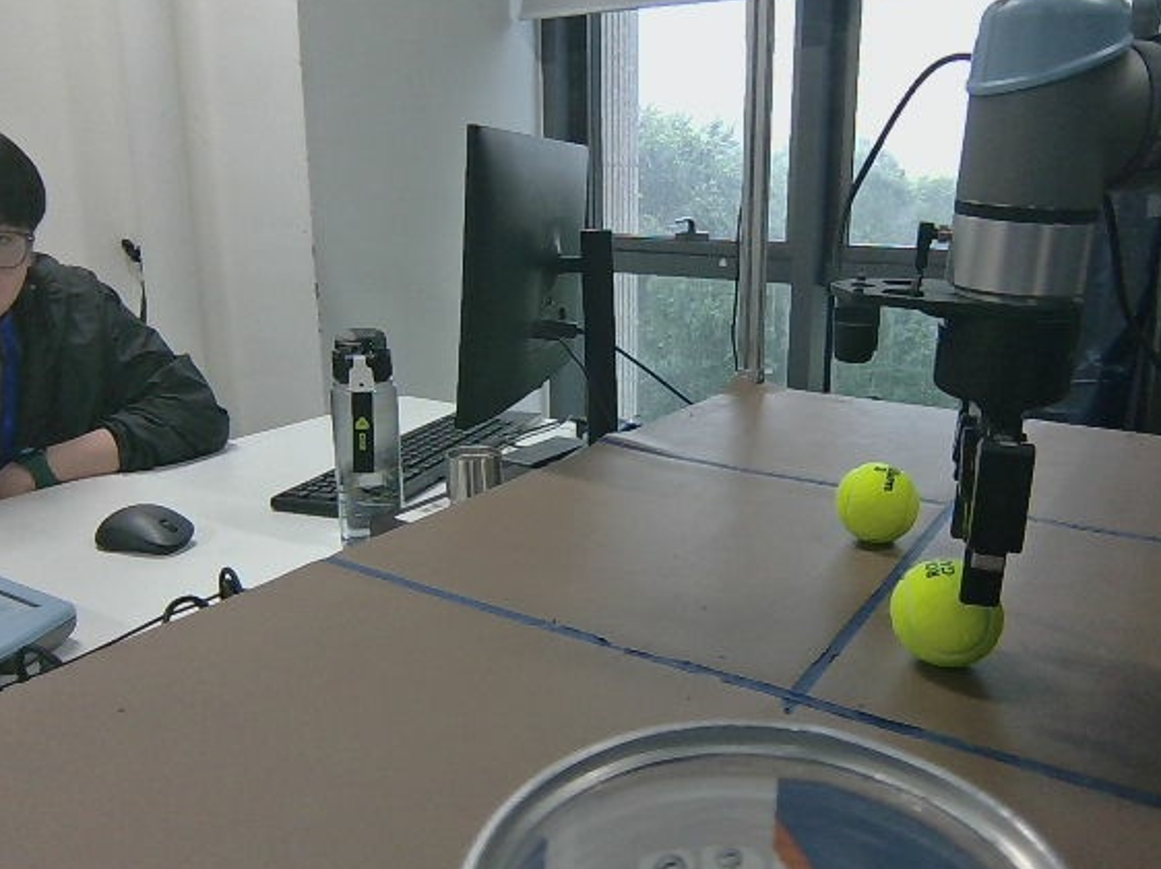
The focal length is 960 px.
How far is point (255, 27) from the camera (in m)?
2.21
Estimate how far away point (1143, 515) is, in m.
0.89
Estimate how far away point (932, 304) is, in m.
0.49
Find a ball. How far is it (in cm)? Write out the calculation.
Pixel: (949, 632)
Opposite edges: (903, 574), (982, 656)
Size in the image = sqrt((982 - 903)**2 + (656 - 574)**2) = 114 px
Physical size ~ 6.6 cm
Depth = focal length * physical size / size in the image = 960 * 6.6 / 114 = 55.6 cm
